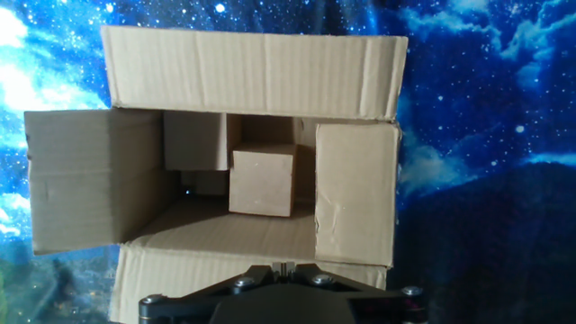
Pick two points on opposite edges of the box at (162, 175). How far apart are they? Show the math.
True size ~ 24.9 cm
Edge pixels: (29, 171), (394, 184)
Apparent size = sqrt((394 - 29)**2 + (184 - 171)**2) = 365 px
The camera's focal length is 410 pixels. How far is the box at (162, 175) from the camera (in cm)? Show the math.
Distance = focal length * true size / apparent size = 410 * 24.9 / 365 = 28.0 cm
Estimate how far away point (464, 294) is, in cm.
43.6
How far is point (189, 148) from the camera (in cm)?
36.5
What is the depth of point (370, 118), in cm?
27.2
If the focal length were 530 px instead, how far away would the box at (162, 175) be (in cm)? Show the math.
Distance = focal length * true size / apparent size = 530 * 24.9 / 365 = 36.2 cm
